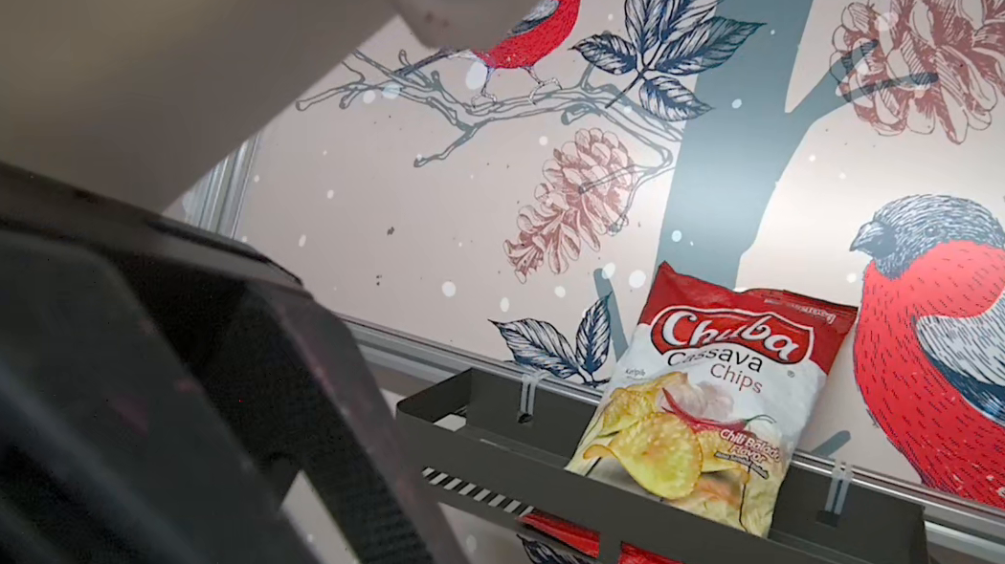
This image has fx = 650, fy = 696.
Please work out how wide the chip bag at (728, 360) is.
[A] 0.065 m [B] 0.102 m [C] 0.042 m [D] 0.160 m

D

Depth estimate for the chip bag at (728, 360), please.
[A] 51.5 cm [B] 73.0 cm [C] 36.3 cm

A

